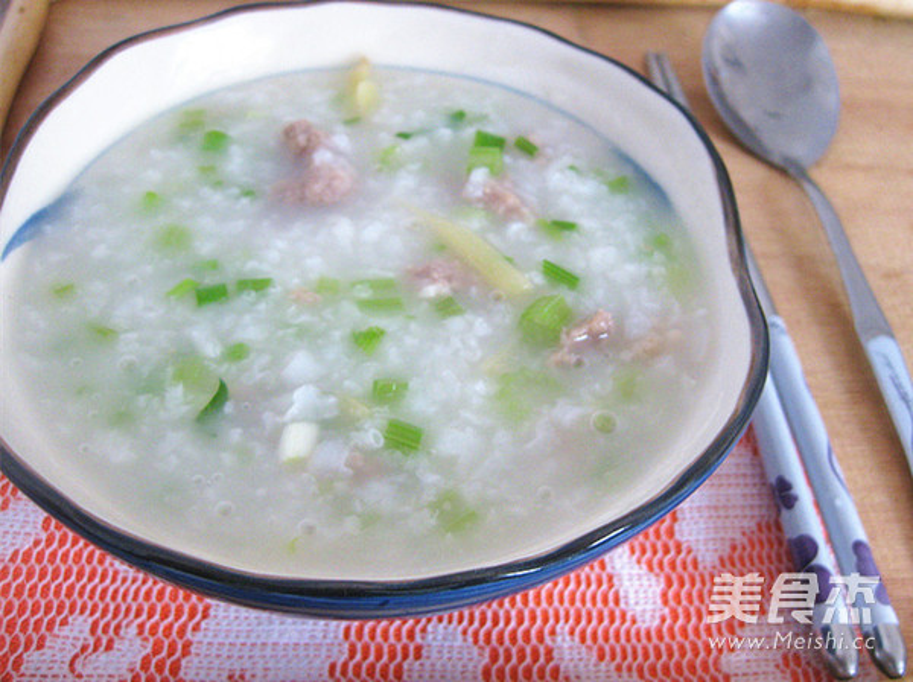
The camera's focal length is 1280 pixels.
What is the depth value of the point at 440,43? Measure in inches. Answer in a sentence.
Measured from the camera, the point at 440,43 is 12.7 in away.

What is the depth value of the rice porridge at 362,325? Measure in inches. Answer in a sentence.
Measured from the camera, the rice porridge at 362,325 is 10.3 in away.

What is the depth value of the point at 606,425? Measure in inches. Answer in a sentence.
Measured from the camera, the point at 606,425 is 9.8 in away.

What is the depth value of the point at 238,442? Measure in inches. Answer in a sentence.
Measured from the camera, the point at 238,442 is 9.5 in away.

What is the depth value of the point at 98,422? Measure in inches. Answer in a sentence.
Measured from the camera, the point at 98,422 is 9.5 in away.

